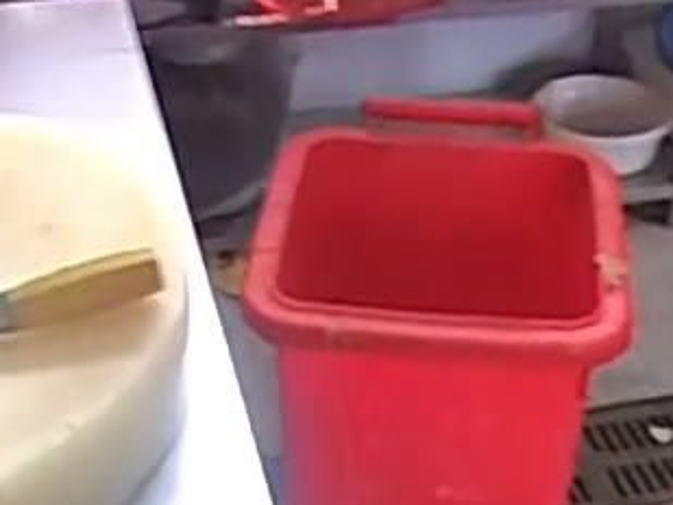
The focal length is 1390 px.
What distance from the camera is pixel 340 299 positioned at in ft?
4.54

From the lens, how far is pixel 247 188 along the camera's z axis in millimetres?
2270

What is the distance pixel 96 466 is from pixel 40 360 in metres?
0.08

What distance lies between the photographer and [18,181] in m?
0.91

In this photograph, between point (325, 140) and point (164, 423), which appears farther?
point (325, 140)

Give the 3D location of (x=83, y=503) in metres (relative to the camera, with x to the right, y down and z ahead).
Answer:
(-0.131, 0.130, 0.724)

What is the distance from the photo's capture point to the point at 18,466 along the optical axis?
2.248 ft

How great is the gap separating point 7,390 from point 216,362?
5.91 inches

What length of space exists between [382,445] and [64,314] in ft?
2.50

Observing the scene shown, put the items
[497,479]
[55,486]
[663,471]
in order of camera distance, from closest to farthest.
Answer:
[55,486] → [497,479] → [663,471]

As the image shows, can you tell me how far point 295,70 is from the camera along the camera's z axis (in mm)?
2240

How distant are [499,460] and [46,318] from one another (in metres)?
0.82

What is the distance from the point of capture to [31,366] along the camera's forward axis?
75.8 cm

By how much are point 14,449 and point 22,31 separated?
2.194 ft

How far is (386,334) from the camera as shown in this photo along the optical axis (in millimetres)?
1371

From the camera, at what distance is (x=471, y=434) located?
1465 mm

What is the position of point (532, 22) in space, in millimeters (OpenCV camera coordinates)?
(299, -351, 2120)

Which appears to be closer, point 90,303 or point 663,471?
point 90,303

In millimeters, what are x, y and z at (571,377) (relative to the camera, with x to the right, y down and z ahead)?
(227, 121, 1349)

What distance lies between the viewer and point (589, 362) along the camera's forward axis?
133.8cm

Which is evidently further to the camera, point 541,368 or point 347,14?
point 347,14

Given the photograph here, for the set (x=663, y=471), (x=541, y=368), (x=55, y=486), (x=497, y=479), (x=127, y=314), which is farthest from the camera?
(x=663, y=471)

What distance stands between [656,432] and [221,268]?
0.74 metres
